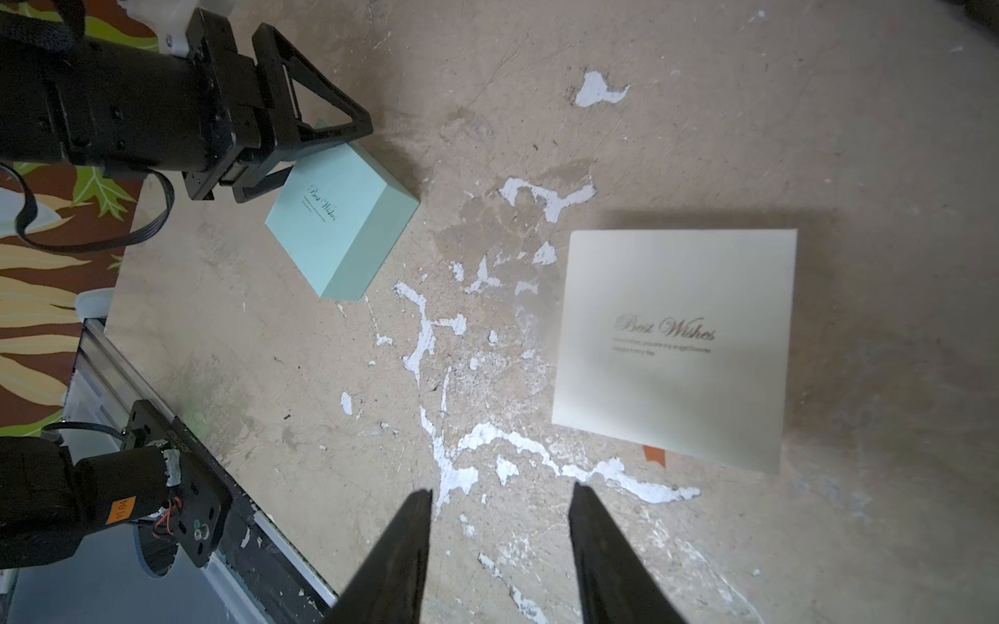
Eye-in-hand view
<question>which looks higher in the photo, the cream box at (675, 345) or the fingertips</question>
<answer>The cream box at (675, 345)</answer>
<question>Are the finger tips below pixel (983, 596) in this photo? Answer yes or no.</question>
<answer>No</answer>
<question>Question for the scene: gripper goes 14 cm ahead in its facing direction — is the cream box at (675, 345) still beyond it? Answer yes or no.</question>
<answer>No</answer>
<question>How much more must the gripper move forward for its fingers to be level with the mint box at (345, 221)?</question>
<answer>18.8 cm</answer>
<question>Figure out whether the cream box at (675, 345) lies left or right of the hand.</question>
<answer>Right</answer>
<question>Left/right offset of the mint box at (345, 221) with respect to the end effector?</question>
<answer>11.1 cm left</answer>
